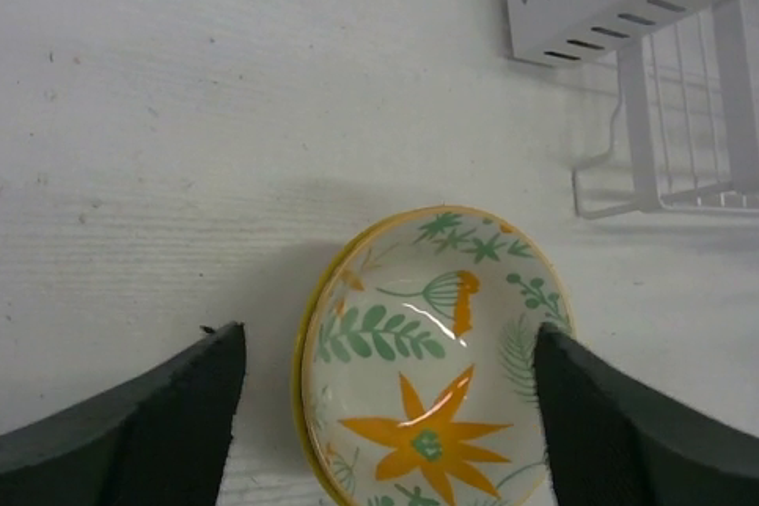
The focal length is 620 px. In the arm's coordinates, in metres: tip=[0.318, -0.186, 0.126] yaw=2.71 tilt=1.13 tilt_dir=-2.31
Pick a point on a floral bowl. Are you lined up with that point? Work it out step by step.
Floral bowl: pixel (418, 417)
Going straight down, the gripper lands at: (295, 374)
Error right in the picture ≈ 0.073 m
Error up in the picture ≈ -0.016 m
Picture right, in the arm's axes = (cos(yaw), sin(yaw)) = (cos(2.71), sin(2.71)) = (-0.908, 0.418)
Picture up, in the arm's axes = (-sin(yaw), cos(yaw)) = (-0.418, -0.908)
Move = error right · picture right + error up · picture up = 0.073 · (-0.908, 0.418) + (-0.016) · (-0.418, -0.908) = (-0.060, 0.045) m
Goal = tip + move = (0.318, -0.186) + (-0.060, 0.045) = (0.258, -0.141) m
Distance to move = √((-0.060)² + 0.045²) = 0.075 m
Lined up (within 0.02 m)? 0.075 ≥ 0.02, so no
